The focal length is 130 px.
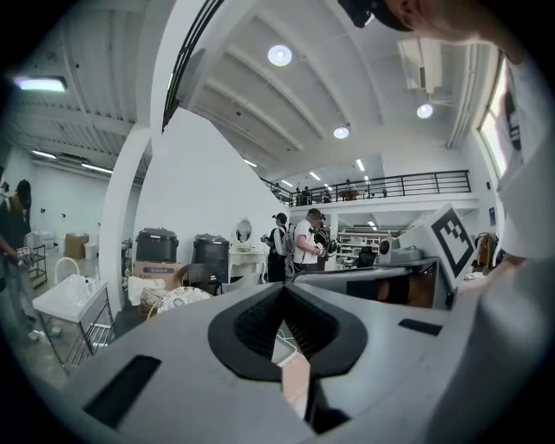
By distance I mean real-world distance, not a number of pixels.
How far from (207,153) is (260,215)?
1.981m

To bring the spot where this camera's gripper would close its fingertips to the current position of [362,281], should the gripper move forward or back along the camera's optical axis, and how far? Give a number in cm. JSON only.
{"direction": "back", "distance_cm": 2.1}

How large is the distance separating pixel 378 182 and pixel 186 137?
664.6 centimetres

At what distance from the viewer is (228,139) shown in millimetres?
5951

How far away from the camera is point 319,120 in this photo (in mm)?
4773

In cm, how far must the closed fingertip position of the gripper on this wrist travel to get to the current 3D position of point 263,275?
338.9

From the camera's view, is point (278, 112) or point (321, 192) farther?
point (321, 192)

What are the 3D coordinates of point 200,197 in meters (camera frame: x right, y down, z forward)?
(-1.582, -0.460, 2.369)

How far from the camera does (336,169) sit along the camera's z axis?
6878 mm

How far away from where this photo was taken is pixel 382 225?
6291mm

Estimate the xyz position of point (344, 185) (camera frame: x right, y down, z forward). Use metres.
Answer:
(2.896, -1.575, 5.419)

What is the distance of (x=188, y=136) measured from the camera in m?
2.117

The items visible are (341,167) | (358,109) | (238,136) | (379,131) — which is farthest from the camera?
(341,167)

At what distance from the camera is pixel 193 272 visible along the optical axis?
1490 millimetres

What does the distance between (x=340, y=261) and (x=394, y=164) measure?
4.482 m

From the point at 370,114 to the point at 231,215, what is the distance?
621.3 centimetres

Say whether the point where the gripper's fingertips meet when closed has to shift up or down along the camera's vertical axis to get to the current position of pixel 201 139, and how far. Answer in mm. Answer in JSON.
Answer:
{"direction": "up", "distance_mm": 1811}

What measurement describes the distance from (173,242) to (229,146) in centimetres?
249.3

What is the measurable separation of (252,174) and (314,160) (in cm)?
408.8

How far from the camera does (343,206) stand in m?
4.903

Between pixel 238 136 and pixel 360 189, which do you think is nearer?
pixel 360 189

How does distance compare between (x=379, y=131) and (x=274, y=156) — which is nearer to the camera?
(x=379, y=131)

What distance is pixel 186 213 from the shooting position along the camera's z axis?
2167 millimetres

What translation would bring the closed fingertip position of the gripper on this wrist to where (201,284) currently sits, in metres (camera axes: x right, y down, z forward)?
(-1.095, 0.846, 1.444)

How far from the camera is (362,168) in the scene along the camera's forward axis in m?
6.309

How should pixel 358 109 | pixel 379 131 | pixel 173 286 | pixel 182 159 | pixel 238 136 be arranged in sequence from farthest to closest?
pixel 238 136, pixel 379 131, pixel 358 109, pixel 182 159, pixel 173 286

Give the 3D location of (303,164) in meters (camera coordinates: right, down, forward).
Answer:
(1.255, -2.936, 6.499)
